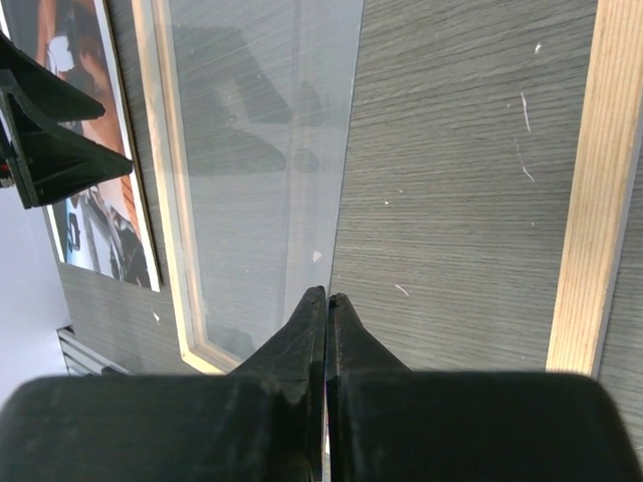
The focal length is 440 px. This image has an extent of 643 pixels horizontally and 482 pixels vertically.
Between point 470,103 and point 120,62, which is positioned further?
point 120,62

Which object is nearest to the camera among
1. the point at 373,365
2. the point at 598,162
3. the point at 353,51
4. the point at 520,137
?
the point at 373,365

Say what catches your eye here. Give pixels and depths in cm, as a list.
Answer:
- pane (257, 151): 30.2 cm

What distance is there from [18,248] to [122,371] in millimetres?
312

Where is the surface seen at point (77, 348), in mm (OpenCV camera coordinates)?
(-408, 181, 735)

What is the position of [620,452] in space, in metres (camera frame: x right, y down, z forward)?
(0.021, 0.015, 0.030)

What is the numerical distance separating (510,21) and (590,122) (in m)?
0.054

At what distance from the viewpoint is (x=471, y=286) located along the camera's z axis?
8.57 inches

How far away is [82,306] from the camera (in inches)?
26.02

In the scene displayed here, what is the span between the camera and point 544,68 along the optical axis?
0.569 ft

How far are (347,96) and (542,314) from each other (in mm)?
150

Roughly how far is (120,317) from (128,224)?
0.161 meters

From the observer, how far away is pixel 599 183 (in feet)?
0.526

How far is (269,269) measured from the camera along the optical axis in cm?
32.5

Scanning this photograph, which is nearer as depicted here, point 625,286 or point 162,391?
point 162,391

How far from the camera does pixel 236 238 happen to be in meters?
0.345

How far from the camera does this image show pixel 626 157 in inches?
5.96

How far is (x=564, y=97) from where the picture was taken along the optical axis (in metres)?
0.170
